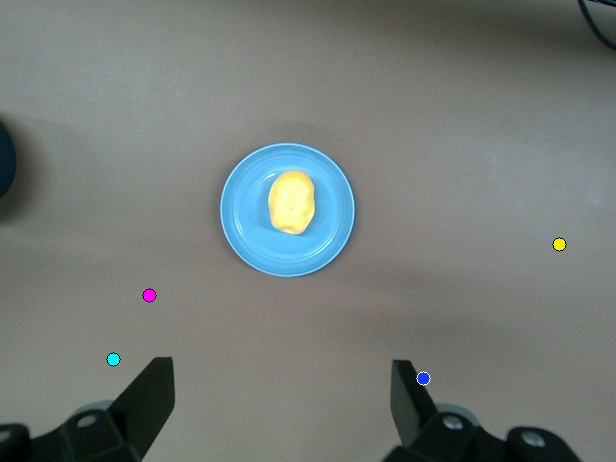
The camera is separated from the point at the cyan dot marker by 24 inches.
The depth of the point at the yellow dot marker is 24 inches.
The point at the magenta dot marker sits 23 inches from the camera.
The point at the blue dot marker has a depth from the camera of 25 inches.
